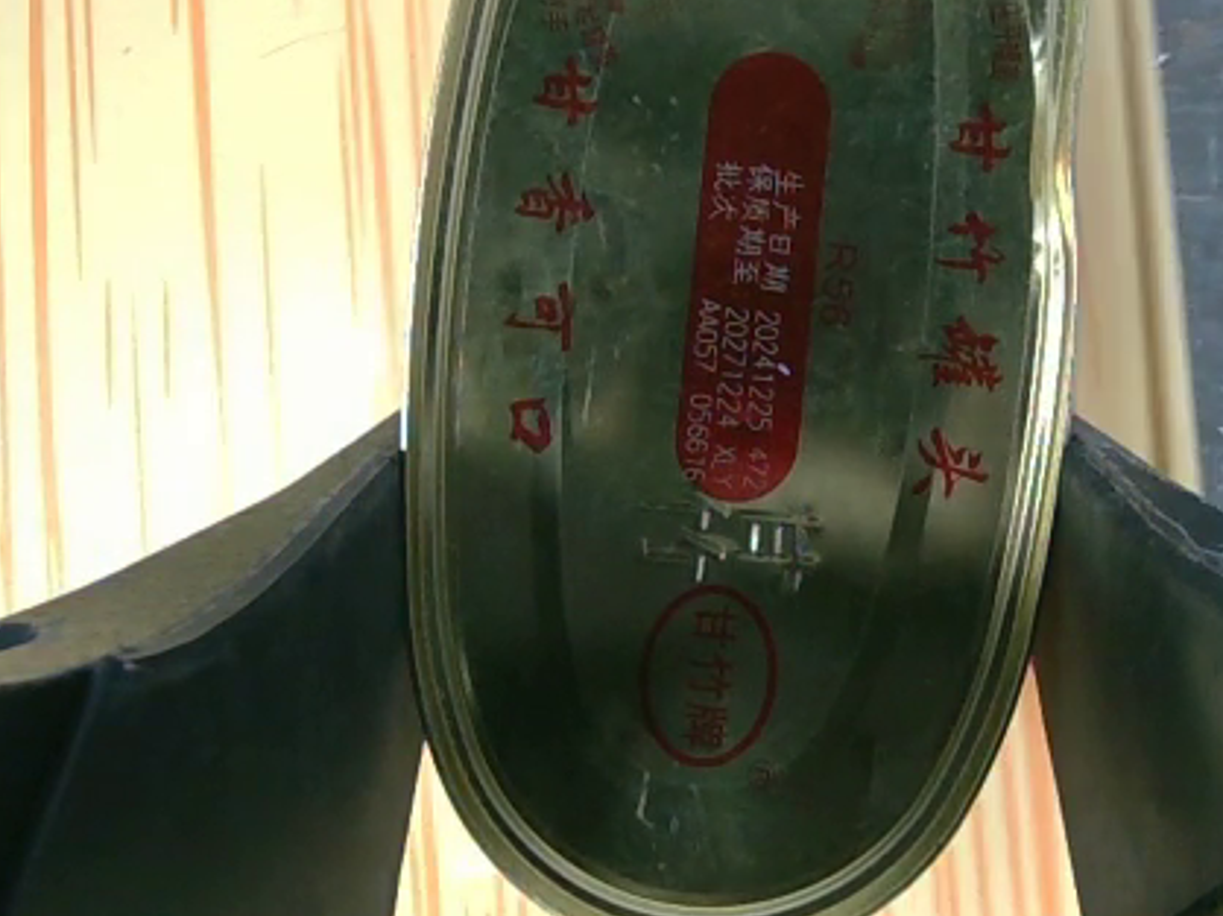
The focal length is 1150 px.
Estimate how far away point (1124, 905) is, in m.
0.104
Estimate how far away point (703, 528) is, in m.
0.120
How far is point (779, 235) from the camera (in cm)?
12.1
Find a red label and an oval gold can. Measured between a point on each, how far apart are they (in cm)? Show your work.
Red label: at (770, 112), depth ~ 12.2 cm
Oval gold can: at (744, 317), depth ~ 12.1 cm
Difference across the image ~ 2.2 cm
Depth difference = 12.2 - 12.1 = 0.1 cm
Straight-line distance = sqrt(difference across the image**2 + depth difference**2) = sqrt(2.2**2 + 0.1**2) = 2.2 cm
